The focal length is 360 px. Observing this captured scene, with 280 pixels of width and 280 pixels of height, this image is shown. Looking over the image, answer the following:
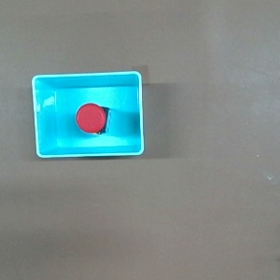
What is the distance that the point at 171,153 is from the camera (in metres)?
0.55

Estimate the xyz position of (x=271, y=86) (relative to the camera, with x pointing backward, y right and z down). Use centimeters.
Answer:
(-53.8, 19.3, -7.8)

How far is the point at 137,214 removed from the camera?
0.56 metres

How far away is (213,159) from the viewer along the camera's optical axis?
0.55m

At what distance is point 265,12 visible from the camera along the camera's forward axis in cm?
53.5

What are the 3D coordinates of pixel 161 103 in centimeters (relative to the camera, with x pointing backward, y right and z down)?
(-54.7, 3.3, -5.3)

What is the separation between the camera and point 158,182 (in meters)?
0.55

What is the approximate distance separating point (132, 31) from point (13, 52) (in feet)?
0.60

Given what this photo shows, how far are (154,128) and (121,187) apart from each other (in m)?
0.10

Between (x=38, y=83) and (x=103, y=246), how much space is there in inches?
10.39

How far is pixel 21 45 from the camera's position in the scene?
0.56 m

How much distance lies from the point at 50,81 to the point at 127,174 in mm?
175

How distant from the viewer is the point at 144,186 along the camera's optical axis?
55.3 centimetres

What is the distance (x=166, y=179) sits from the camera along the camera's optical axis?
21.67 inches
